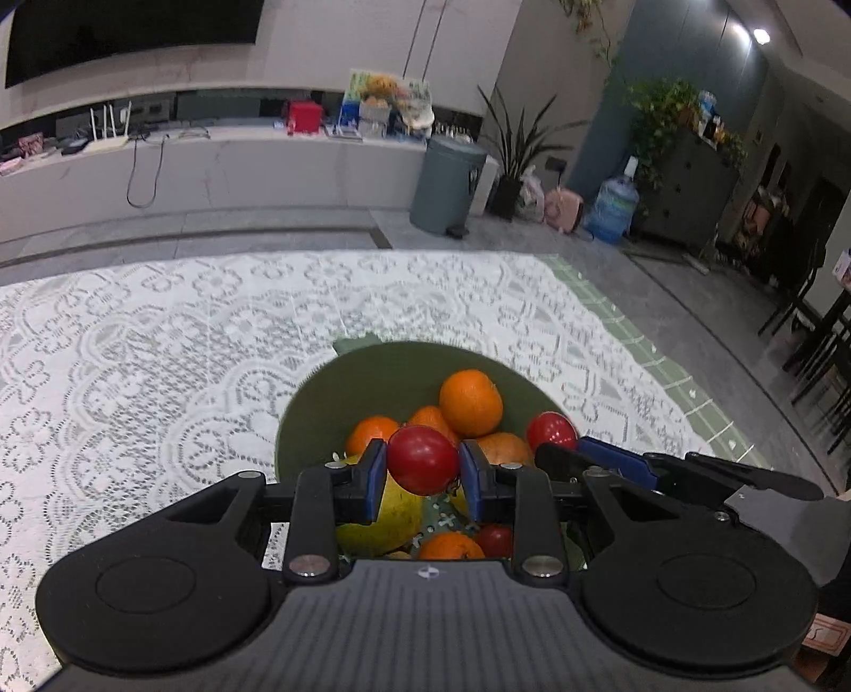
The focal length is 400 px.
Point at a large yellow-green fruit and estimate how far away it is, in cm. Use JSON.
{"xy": [400, 515], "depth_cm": 21.4}
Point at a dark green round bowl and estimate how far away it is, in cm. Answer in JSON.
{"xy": [394, 378], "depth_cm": 29.0}
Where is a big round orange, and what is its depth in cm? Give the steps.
Location: (471, 402)
Endpoints: (455, 373), (485, 434)
Apparent span = √((485 - 455)² + (434 - 373)²) = 68 px
Real span ≈ 4.8 cm
Depth = focal length · real span / apparent span = 400 · 4.8 / 68 = 28.2 cm
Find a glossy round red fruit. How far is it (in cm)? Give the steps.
Location: (424, 462)
Endpoints: (392, 435), (449, 484)
Apparent span = √((449 - 392)² + (484 - 435)²) = 75 px
Real span ≈ 2.9 cm
Depth = focal length · real span / apparent span = 400 · 2.9 / 75 = 15.5 cm
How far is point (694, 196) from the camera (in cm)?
240.7
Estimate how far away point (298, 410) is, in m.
0.225
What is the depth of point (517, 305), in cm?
53.5
